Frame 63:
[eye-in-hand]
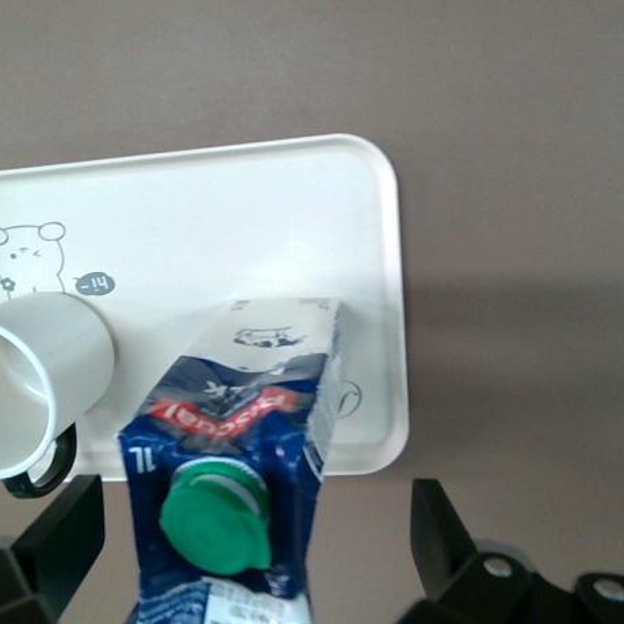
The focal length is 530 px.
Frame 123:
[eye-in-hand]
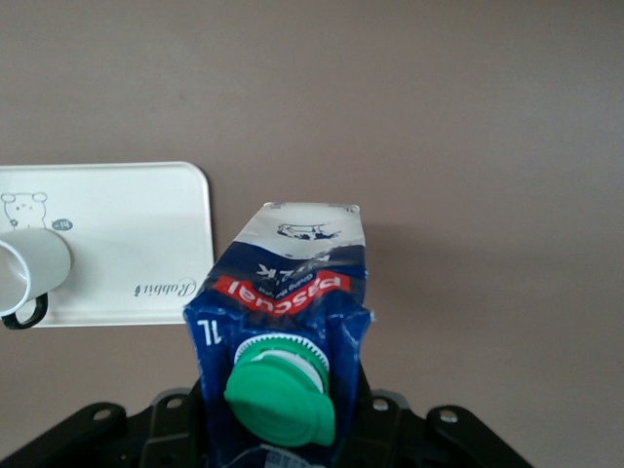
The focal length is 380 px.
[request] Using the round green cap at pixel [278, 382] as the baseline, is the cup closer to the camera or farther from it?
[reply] Farther.
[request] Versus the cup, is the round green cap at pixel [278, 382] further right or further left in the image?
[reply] Right.
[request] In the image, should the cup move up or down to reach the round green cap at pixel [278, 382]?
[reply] Down.
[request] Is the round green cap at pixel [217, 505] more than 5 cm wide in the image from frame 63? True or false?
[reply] False.
